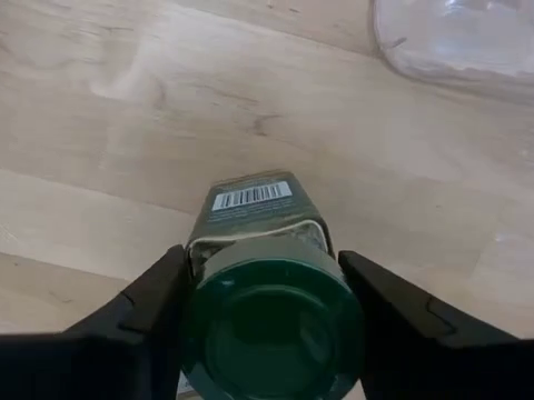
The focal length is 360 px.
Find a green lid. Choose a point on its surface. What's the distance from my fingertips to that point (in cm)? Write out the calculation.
Where the fingertips would meet: at (267, 263), depth ≈ 10.9 cm
Green lid: at (272, 337), depth ≈ 7.7 cm
Forward = object depth - fingertip depth = 7.7 - 10.9 = -3.2 cm
Right of the fingertips ≈ -0.2 cm
Down from the fingertips ≈ 1.0 cm
Straight-line distance = sqrt(forward^2 + right^2 + down^2) = sqrt((-3.2)^2 + (-0.2)^2 + 1.0^2) = 3.4 cm
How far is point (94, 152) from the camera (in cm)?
17.8
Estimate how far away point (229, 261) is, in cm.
7.9
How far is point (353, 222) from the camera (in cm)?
18.9
